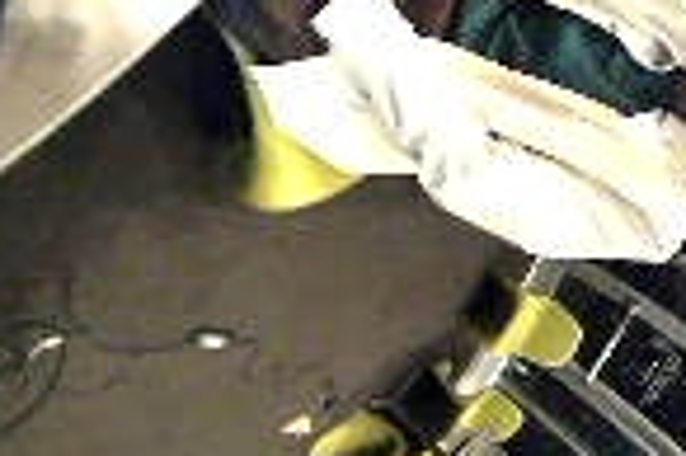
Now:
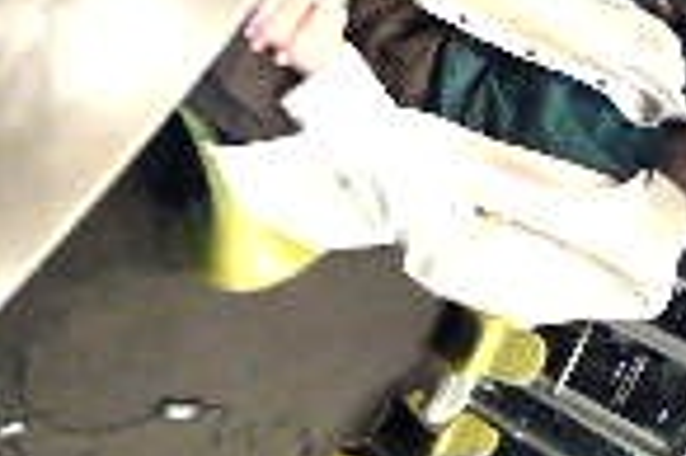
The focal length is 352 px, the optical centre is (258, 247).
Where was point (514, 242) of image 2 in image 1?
[523, 165]
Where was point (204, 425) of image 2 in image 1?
[235, 360]
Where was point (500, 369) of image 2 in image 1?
[531, 349]
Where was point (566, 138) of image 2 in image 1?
[578, 73]
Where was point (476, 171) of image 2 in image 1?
[490, 95]
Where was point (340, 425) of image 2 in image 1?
[369, 384]
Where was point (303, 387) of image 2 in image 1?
[333, 337]
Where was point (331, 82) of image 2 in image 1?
[355, 2]
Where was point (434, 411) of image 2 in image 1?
[463, 384]
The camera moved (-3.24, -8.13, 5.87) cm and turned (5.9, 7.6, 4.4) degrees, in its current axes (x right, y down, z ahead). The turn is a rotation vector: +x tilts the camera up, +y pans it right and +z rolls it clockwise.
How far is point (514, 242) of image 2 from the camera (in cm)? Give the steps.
In image 1: (523, 165)
Lens distortion: too large to triangulate
Estimated depth ≈ 35.1 cm
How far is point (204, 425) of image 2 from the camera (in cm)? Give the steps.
In image 1: (235, 360)
Lens distortion: too large to triangulate
Estimated depth ≈ 134.6 cm
